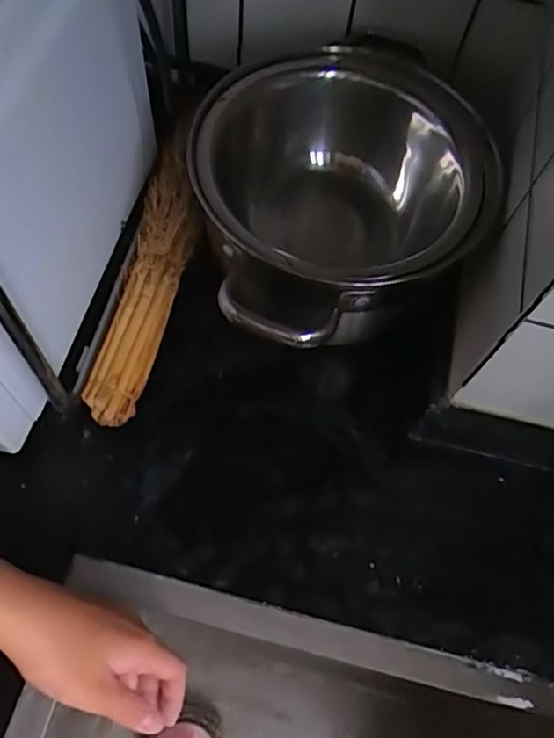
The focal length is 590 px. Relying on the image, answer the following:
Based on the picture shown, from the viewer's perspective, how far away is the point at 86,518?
44.5cm

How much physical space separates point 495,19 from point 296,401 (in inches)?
14.50

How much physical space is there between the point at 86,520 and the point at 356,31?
481 mm

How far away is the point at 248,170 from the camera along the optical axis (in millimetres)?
511

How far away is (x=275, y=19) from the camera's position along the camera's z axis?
53.9 centimetres

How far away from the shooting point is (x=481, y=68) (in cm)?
53.3

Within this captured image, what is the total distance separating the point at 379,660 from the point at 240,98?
1.458 ft

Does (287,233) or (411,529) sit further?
(287,233)

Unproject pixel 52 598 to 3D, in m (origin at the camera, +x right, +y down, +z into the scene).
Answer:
(-0.129, 0.132, 0.338)

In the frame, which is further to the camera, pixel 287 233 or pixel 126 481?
pixel 287 233

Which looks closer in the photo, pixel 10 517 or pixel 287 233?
pixel 10 517

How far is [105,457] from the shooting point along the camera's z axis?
46.7 centimetres

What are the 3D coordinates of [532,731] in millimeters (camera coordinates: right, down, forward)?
(244, 346, 562)

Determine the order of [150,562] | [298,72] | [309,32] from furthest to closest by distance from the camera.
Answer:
[309,32]
[298,72]
[150,562]

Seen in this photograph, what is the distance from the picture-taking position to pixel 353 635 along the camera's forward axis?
16.90 inches

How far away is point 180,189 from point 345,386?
226 mm

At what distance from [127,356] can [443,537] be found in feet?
0.931

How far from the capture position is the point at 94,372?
1.488ft

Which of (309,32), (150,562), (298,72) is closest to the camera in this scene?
(150,562)

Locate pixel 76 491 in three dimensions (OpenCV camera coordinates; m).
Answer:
(-0.155, 0.095, 0.454)

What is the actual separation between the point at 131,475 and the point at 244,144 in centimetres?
28.8

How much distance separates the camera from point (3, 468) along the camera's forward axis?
17.84 inches

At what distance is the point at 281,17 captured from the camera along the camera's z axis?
0.534 meters
